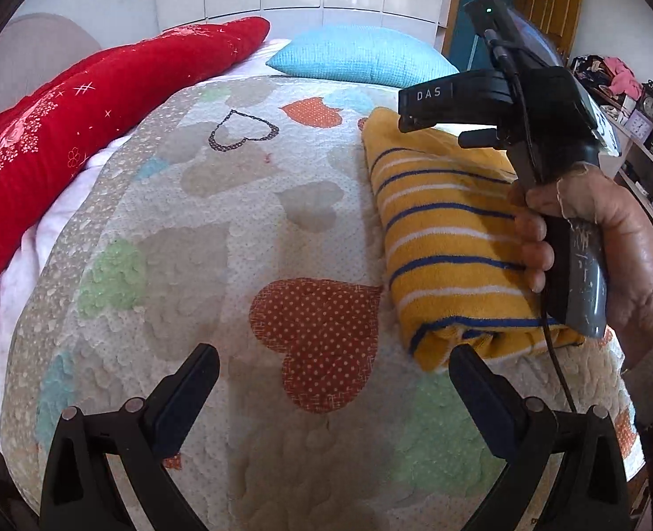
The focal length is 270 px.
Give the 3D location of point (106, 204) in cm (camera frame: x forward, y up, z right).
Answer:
(24.4, 7.3, -26.8)

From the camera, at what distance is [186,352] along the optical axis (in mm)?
159

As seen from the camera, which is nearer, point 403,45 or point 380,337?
point 380,337

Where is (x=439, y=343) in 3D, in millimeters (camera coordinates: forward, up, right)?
(135, -43, 62)

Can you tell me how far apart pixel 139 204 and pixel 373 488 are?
1.085ft

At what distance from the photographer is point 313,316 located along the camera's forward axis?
0.587 ft

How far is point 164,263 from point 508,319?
10.20 inches

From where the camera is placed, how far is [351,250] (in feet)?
0.702

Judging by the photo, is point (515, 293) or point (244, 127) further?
point (244, 127)

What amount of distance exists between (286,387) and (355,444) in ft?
0.174

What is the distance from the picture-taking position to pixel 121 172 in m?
0.280

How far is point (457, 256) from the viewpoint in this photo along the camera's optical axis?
0.152 metres

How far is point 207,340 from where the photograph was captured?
0.166 metres

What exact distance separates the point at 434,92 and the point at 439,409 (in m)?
0.197

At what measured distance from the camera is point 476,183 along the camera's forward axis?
186 mm

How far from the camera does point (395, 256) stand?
6.72 inches

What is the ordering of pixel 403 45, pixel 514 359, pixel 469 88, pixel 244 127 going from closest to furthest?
pixel 469 88, pixel 514 359, pixel 244 127, pixel 403 45

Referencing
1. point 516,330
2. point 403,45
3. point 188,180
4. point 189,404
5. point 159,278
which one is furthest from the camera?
point 403,45

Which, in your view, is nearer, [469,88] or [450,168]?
[469,88]

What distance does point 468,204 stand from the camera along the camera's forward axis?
0.174 m

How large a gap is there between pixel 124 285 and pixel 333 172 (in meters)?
0.235

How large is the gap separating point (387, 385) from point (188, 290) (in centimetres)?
15.7

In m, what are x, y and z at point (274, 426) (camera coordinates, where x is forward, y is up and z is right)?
(0.134, -0.092, -0.030)
